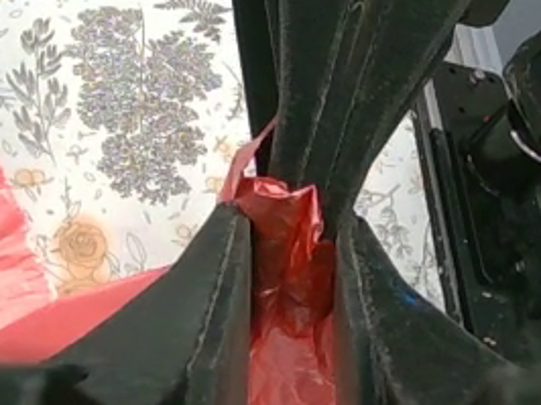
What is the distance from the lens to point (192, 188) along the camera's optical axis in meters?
0.506

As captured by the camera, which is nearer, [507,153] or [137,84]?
[137,84]

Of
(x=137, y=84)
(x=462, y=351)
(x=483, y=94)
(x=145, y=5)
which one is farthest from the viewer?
(x=483, y=94)

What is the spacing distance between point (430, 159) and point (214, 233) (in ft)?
1.610

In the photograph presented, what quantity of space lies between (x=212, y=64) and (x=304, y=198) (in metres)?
0.442

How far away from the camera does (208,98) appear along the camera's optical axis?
0.546 metres

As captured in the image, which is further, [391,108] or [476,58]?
[476,58]

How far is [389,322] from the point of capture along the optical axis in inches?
3.59

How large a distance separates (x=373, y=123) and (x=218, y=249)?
34mm

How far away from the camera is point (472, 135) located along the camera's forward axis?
608 millimetres

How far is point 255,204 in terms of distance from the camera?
134 millimetres

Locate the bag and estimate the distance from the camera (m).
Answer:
(287,247), 0.136 m

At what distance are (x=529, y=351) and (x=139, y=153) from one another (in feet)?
0.969

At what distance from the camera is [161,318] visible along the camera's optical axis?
93 mm

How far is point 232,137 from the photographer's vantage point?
1.766 ft

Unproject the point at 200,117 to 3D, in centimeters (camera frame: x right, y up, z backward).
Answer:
(-4.7, 5.8, -53.7)

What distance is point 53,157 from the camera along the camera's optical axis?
479 millimetres

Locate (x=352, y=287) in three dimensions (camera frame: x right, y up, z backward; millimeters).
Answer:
(11, -11, -104)
